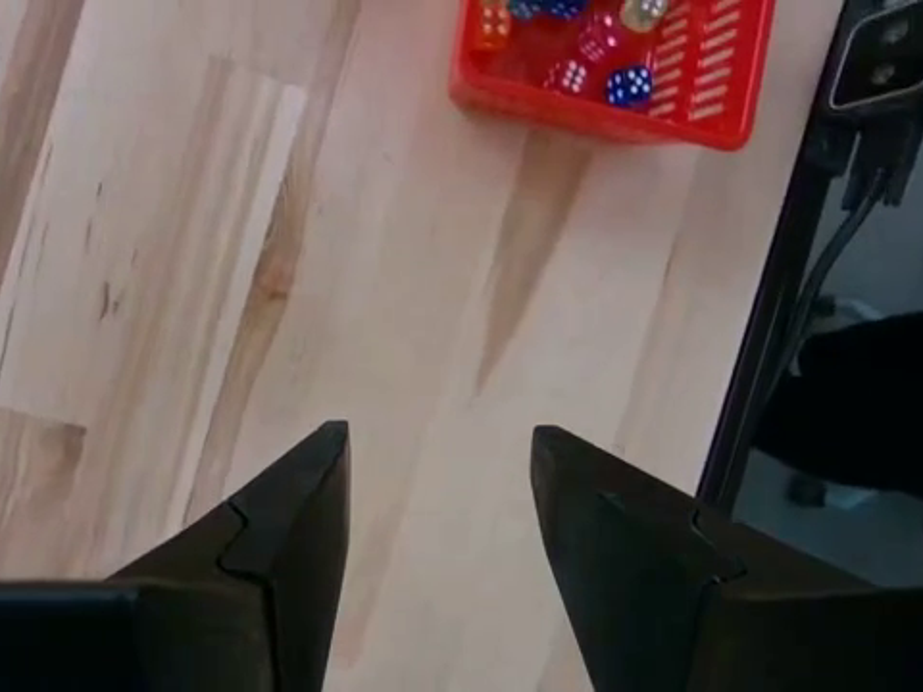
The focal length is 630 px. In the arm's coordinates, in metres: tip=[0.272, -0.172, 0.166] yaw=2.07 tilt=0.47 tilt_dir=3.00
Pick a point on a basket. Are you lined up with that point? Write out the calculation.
Basket: at (608, 70)
Going straight down, the gripper lands at: (300, 405)
Offset right in the picture ≈ 0.129 m
Offset up in the picture ≈ 0.144 m
Picture right, in the arm's axes = (cos(yaw), sin(yaw)) = (cos(2.07), sin(2.07)) = (-0.479, 0.878)
Picture up, in the arm's axes = (-sin(yaw), cos(yaw)) = (-0.878, -0.479)
Move = offset right × picture right + offset up × picture up = 0.129 × (-0.479, 0.878) + 0.144 × (-0.878, -0.479) = (-0.188, 0.044) m
New position = tip + move = (0.272, -0.172) + (-0.188, 0.044) = (0.084, -0.128) m
Length of the move = √((-0.188)² + 0.044²) = 0.193 m
Lined up (within 0.02 m)? 0.193 ≥ 0.02, so no
